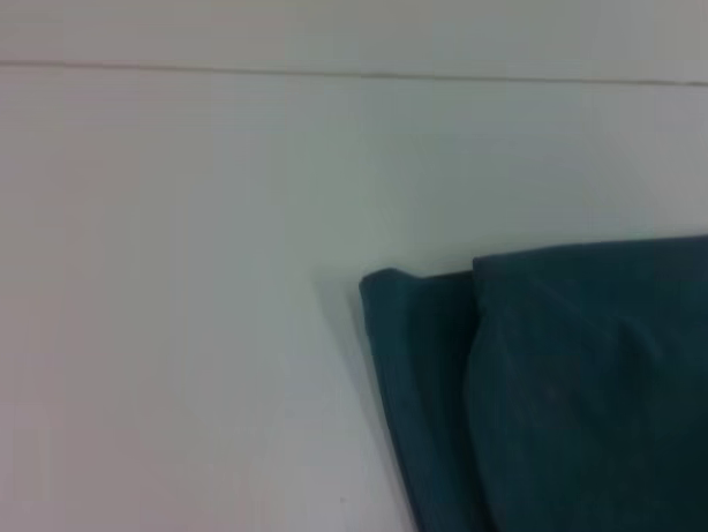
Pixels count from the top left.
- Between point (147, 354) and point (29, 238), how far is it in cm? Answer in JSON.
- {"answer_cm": 5.8}
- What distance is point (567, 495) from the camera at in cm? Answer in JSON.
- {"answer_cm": 22.2}
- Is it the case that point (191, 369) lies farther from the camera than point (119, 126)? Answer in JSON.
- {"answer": false}
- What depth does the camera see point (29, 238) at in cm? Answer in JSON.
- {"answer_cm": 23.4}
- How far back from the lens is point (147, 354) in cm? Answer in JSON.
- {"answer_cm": 22.2}
